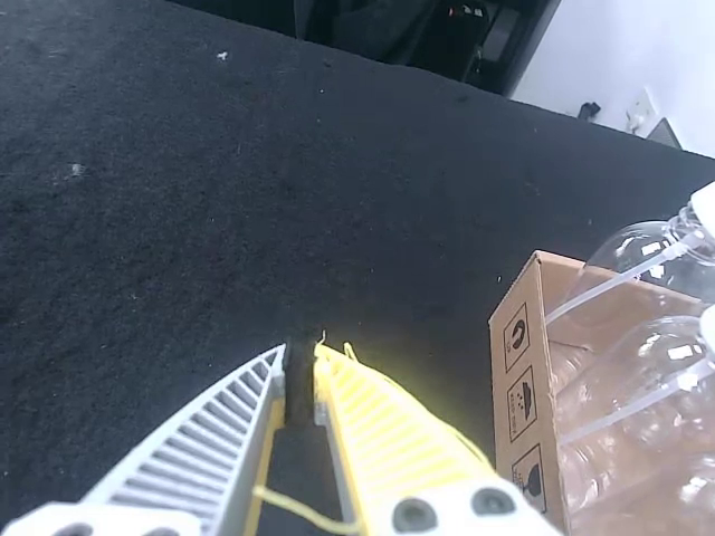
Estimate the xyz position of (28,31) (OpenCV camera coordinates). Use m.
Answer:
(-0.217, -0.156, 0.346)

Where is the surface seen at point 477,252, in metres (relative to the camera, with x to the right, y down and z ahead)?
(0.079, -0.004, 0.301)

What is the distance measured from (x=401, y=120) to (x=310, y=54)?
3.84 inches

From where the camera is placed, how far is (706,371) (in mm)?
138

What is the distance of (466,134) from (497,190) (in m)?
0.06

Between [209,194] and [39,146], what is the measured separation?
0.317 ft

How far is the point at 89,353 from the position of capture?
214mm

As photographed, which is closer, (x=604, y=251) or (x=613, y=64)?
(x=604, y=251)

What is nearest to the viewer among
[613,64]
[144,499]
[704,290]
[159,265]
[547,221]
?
[144,499]

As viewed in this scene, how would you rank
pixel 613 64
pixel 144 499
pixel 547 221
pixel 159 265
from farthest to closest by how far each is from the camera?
pixel 613 64
pixel 547 221
pixel 159 265
pixel 144 499

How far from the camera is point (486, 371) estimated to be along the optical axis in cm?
24.8

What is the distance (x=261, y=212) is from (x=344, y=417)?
197 millimetres

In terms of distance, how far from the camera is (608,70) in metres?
1.74

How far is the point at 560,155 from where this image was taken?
1.276 feet

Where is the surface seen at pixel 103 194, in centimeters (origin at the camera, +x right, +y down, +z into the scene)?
(-12.8, -3.5, 27.0)

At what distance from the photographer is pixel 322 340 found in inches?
9.49

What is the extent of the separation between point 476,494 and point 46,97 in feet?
1.10

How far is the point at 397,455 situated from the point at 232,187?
0.756 ft

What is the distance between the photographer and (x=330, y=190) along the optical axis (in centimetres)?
31.0

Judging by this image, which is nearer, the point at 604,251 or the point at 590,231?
the point at 604,251

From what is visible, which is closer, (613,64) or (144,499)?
(144,499)

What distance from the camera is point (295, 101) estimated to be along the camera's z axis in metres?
0.36

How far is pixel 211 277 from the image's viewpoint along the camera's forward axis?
0.25m
